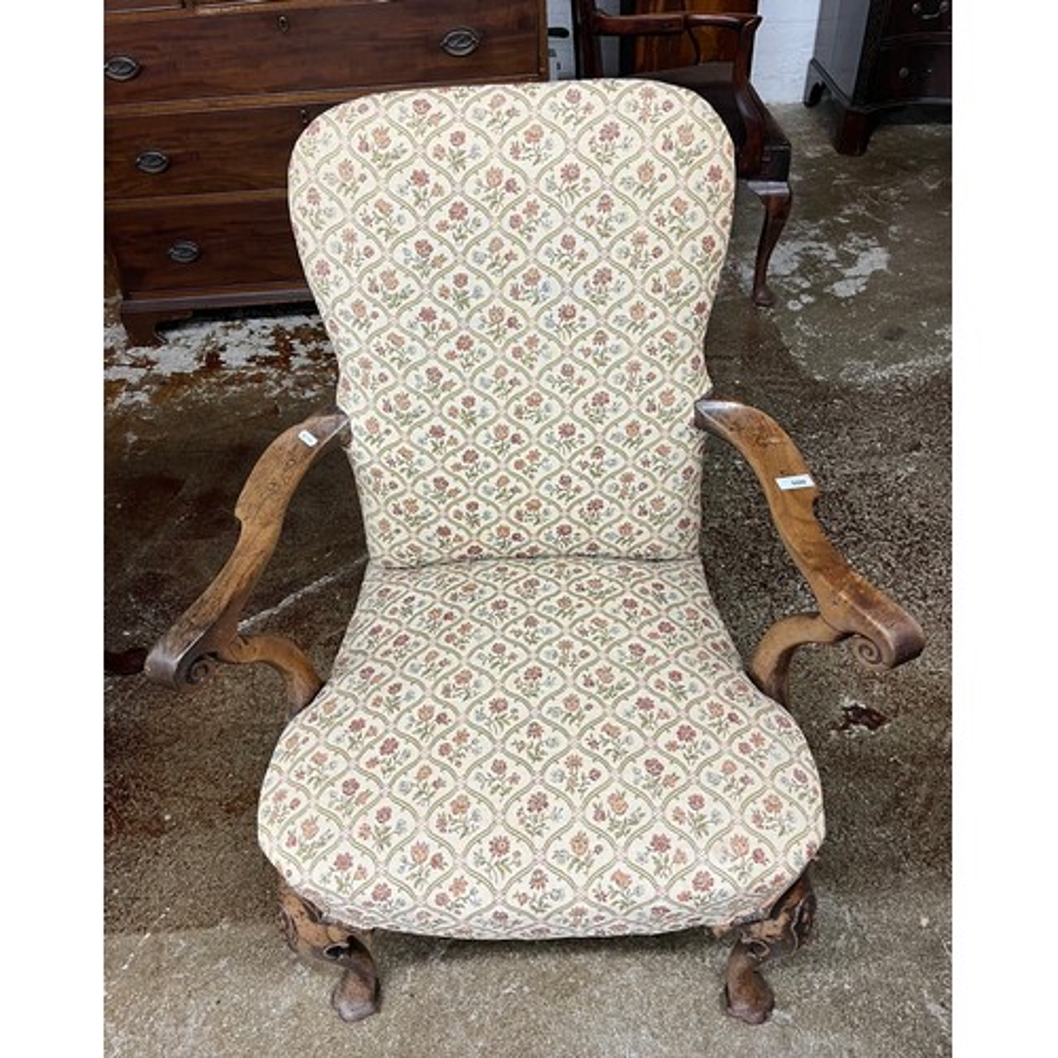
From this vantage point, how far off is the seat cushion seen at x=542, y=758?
1.39m.
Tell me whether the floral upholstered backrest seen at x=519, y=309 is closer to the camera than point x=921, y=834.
Yes.
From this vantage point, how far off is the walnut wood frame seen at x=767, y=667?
1.49m.
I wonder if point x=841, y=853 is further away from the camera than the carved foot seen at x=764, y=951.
Yes.
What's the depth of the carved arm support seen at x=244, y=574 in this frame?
1.42m.
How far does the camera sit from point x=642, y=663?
1.46m.
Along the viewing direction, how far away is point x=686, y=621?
1.51m.
